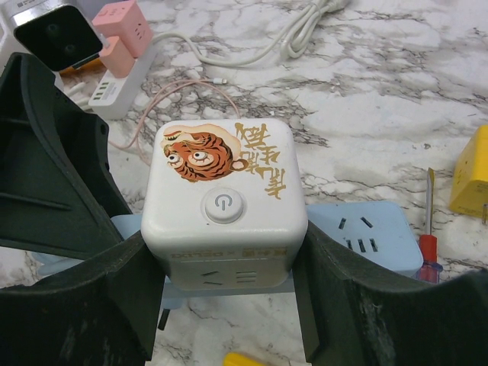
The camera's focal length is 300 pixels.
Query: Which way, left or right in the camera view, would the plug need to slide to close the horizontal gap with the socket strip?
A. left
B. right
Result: B. right
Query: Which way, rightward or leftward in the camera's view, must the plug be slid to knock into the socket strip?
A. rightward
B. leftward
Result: A. rightward
